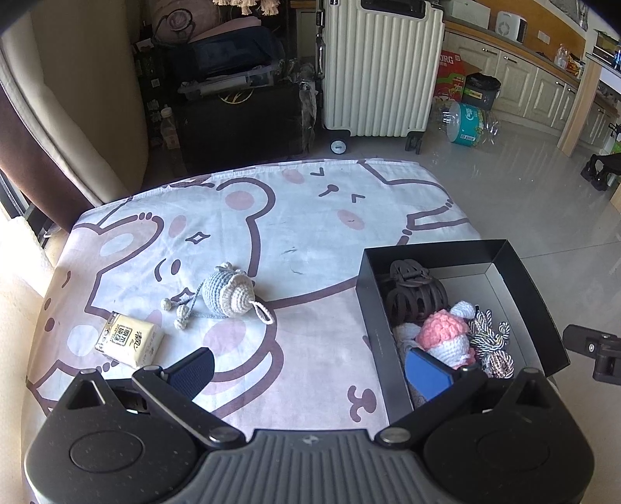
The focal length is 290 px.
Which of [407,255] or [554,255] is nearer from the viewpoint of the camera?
[407,255]

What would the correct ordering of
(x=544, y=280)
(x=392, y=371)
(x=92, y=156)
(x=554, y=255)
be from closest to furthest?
(x=392, y=371) < (x=92, y=156) < (x=544, y=280) < (x=554, y=255)

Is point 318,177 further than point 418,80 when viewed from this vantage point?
No

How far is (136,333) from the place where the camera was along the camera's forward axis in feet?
0.894

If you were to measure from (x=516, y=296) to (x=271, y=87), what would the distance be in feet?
2.380

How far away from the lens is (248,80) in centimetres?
60.8

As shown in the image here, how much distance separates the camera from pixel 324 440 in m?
0.059

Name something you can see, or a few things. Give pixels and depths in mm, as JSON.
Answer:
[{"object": "grey-and-cream crochet pouch", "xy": [229, 291], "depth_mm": 280}, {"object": "desk", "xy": [310, 217], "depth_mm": 411}, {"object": "yellow tissue packet", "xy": [130, 341], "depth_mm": 266}, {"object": "cream suitcase", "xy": [382, 68], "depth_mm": 629}]

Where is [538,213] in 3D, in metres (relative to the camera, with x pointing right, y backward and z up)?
(0.762, -0.721, 0.235)

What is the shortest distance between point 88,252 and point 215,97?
49.8 cm

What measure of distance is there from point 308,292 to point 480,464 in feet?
0.959

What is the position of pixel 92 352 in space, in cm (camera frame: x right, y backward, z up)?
(-27.2, -28.2, -8.8)

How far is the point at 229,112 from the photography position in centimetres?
63.2

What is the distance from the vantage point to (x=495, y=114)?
1.184m

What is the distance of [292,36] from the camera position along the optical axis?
852mm

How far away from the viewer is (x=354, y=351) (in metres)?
0.290

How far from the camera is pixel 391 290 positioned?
0.290 m

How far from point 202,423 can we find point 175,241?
375 millimetres
